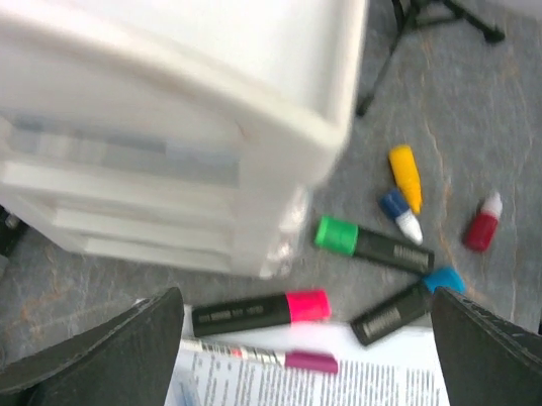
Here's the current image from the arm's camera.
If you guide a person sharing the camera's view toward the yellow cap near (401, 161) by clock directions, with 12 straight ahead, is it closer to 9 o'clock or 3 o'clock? 3 o'clock
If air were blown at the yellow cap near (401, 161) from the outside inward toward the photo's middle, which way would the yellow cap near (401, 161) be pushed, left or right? left
